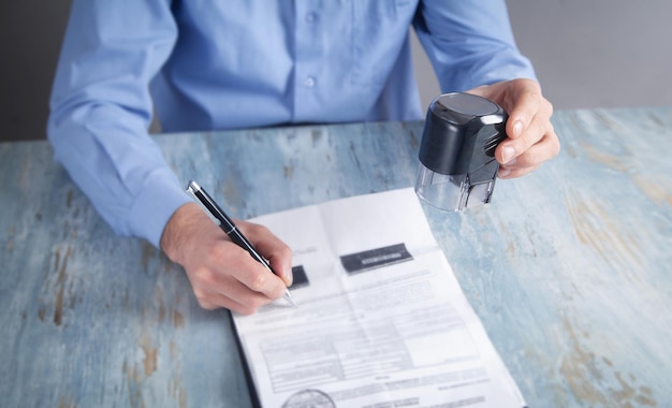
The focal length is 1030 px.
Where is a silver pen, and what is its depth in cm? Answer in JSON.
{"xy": [231, 229], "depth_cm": 79.8}
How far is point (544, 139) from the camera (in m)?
0.886
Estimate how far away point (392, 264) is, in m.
0.837
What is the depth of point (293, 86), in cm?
108.7
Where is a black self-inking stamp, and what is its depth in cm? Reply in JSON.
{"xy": [459, 151], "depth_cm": 78.5}
